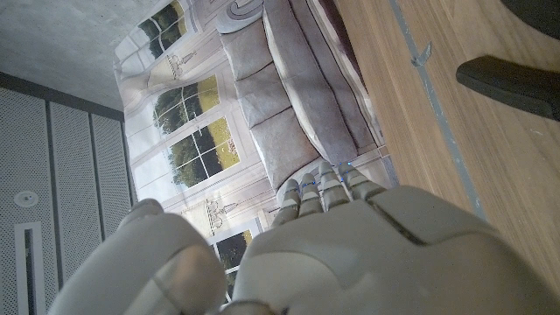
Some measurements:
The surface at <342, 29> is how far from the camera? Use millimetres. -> 587 mm from the camera.
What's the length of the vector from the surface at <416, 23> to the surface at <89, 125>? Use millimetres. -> Around 1756 mm.
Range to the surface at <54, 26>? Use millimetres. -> The camera is 885 mm from the surface at <54, 26>.
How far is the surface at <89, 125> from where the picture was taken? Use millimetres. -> About 1289 mm.
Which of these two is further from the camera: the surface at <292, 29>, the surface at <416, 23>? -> The surface at <292, 29> lies farther out.
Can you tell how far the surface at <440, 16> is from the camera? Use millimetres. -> Its depth is about 205 mm.
